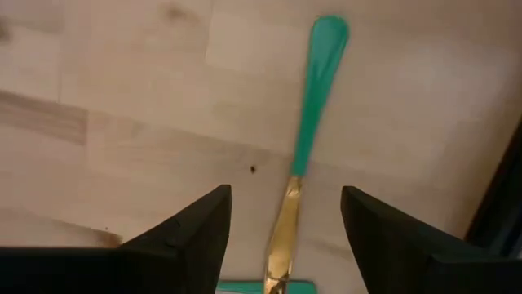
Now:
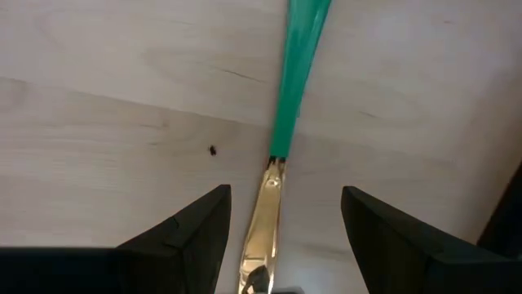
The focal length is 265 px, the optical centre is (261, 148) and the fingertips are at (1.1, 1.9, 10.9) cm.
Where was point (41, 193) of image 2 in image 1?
[140, 191]
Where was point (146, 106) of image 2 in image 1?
[211, 138]
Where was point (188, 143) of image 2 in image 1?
[236, 163]
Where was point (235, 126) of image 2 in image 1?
[268, 153]
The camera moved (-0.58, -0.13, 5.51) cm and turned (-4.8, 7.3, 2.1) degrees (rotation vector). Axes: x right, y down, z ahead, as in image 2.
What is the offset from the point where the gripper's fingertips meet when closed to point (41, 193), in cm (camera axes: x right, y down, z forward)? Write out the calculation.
Same point in image 1: (140, 191)
Lens distortion: small
Without the rotation = (140, 191) rotated by (4.8, -7.3, -2.1) degrees = (100, 176)
Disparity in x = 100 − 41 = 59 px
Pixels from centre = 100 − 261 = -161 px
Depth = (focal length × move right − pixels from centre × move ahead) ÷ disparity = (265 × (-0.58) − (-161) × 5.51) ÷ 59 = (-153.7 − (-887.11)) ÷ 59 = 733.41 ÷ 59 = 12.4 cm
Right of the camera ≈ -10.5 cm
Down from the camera ≈ 2.1 cm
From the fingertips = (right, down, depth) − fingertips = (-10.5, 2.1, 12.4) − (1.1, 1.9, 10.9) = (-11.6, 0.2, 1.5) cm
Between the fingers? no
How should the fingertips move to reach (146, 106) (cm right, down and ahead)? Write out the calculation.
Same point in image 1: (211, 138)
Lens distortion: small
Without the rotation = (211, 138) rotated by (4.8, -7.3, -2.1) degrees = (174, 117)
Disparity in x = 174 − 146 = 28 px
Pixels from centre = 174 − 261 = -87 px
Depth = (focal length × move right − pixels from centre × move ahead) ÷ disparity = (265 × (-0.58) − (-87) × 5.51) ÷ 28 = (-153.7 − (-479.37)) ÷ 28 = 325.67 ÷ 28 = 11.6 cm
Right of the camera = (x − centre x) × depth ÷ focal length = (146 − 261) × 11.6 ÷ 265 = -5.0 cm
Down from the camera = (y − centre y) × depth ÷ focal length = (106 − 148) × 11.6 ÷ 265 = -1.8 cm
From the fingertips = (right, down, depth) − fingertips = (-5.0, -1.8, 11.6) − (1.1, 1.9, 10.9) = (-6.1, -3.7, 0.7) cm
Between the fingers? no
